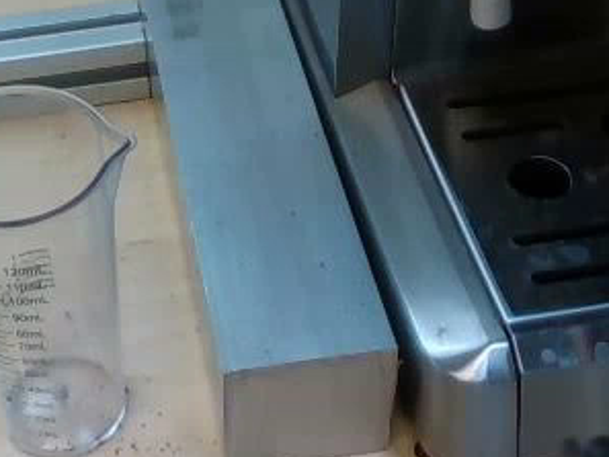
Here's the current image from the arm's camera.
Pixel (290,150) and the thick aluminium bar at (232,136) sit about 0.8 inches from each other.
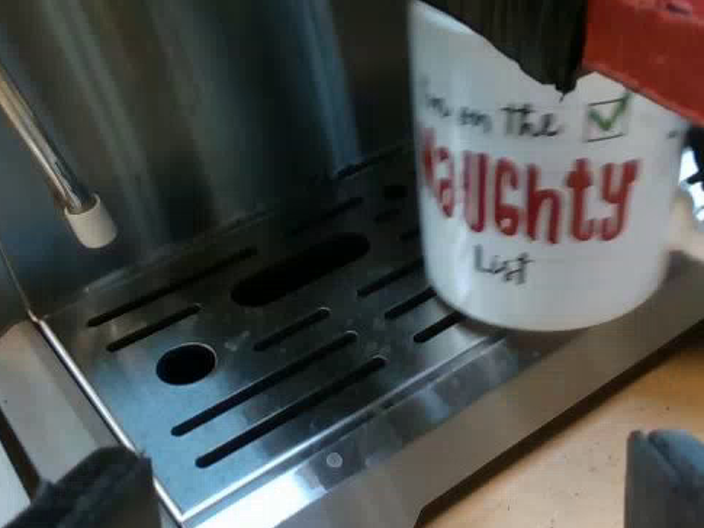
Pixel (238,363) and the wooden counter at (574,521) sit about 4.8 inches from each other.
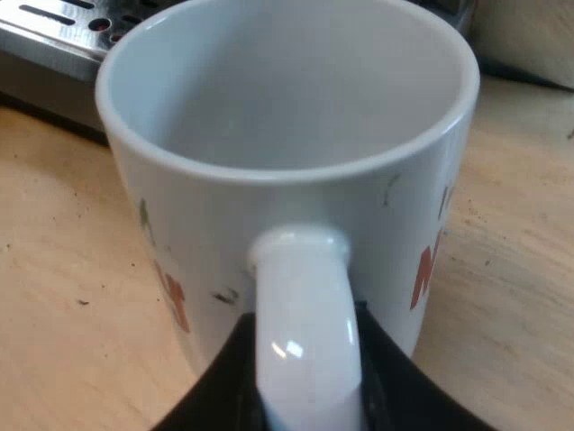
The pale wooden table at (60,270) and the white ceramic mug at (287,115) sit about 6.3 inches from each other.
